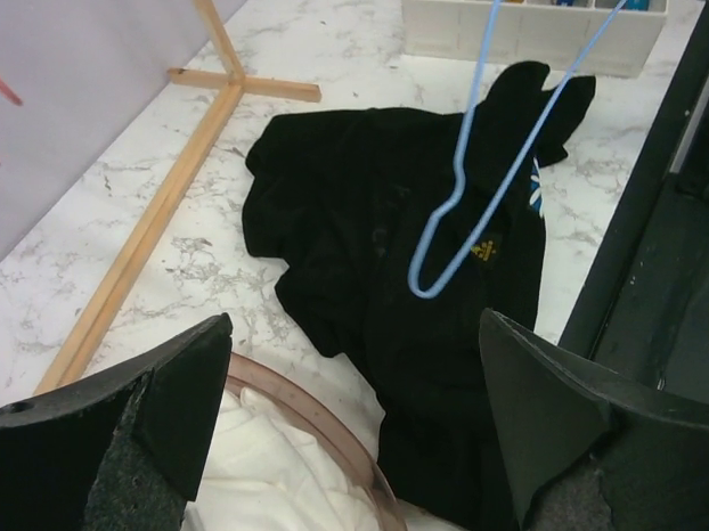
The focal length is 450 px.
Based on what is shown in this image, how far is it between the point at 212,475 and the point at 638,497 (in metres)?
0.314

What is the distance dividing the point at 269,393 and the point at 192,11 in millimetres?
665

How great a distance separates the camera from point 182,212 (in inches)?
24.38

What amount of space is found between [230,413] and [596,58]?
621 mm

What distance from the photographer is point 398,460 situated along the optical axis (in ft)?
1.325

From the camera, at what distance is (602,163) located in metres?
0.543

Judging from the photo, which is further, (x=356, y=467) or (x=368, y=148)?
(x=368, y=148)

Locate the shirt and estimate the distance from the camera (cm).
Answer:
(352, 186), 56.6 cm

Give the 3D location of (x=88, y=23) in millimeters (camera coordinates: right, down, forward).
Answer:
(-367, -334, 614)

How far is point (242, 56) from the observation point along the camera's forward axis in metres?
0.749

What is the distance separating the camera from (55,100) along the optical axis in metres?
0.619

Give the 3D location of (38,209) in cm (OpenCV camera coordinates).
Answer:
(-46.7, -8.3, 65.7)

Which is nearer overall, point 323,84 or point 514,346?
point 514,346

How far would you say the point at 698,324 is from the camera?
438 mm

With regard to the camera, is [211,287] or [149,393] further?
[211,287]

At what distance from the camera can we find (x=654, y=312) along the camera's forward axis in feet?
1.482

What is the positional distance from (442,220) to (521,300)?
0.381ft

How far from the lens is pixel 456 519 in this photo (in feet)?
1.284
